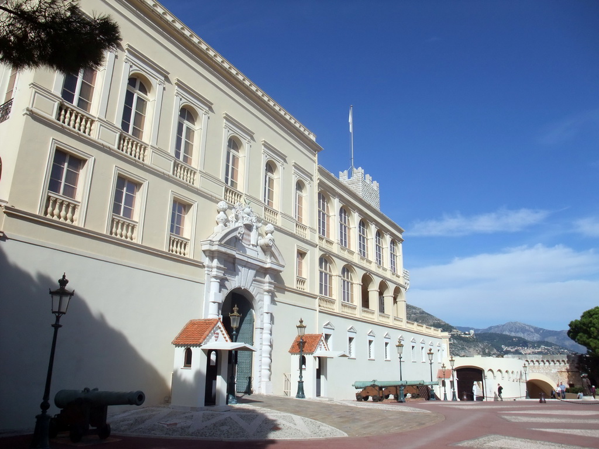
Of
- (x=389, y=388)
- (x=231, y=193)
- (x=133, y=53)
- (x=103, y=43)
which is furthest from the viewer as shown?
(x=389, y=388)

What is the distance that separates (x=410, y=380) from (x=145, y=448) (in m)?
25.7

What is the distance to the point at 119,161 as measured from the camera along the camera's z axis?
49.8ft

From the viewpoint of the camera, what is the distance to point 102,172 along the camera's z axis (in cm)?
1456

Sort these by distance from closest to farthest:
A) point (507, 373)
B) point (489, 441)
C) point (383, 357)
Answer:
point (489, 441) → point (383, 357) → point (507, 373)

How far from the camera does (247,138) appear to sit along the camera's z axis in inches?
857

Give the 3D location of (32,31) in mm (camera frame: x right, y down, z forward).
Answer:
(-4104, -2971, 7316)

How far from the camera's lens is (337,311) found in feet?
90.6

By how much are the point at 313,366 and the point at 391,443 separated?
1058 centimetres

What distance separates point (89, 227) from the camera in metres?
13.8

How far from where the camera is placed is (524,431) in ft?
43.9

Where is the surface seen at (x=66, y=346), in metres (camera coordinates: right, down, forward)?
(-6.10, 3.20, 12.48)

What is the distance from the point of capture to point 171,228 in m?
17.2

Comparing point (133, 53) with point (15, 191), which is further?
point (133, 53)

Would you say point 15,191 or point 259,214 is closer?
point 15,191

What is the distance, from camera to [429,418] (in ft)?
53.4

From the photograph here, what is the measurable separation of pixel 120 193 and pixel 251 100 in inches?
368

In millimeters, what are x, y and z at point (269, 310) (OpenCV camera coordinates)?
(-1285, 3752, 20703)

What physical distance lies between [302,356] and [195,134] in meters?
10.4

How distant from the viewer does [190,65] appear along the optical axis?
62.7 feet

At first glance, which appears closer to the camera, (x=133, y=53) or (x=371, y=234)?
(x=133, y=53)

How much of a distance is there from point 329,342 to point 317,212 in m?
7.26

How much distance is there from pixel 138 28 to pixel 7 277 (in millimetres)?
9936
